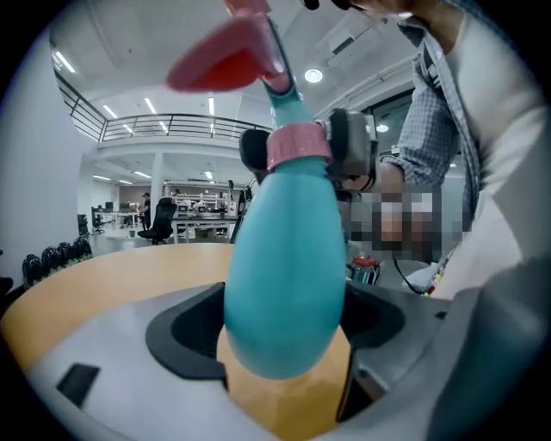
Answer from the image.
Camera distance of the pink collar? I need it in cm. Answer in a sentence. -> It's roughly 6.6cm from the lens.
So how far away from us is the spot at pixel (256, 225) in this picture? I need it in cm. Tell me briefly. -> Close to 6.4cm.
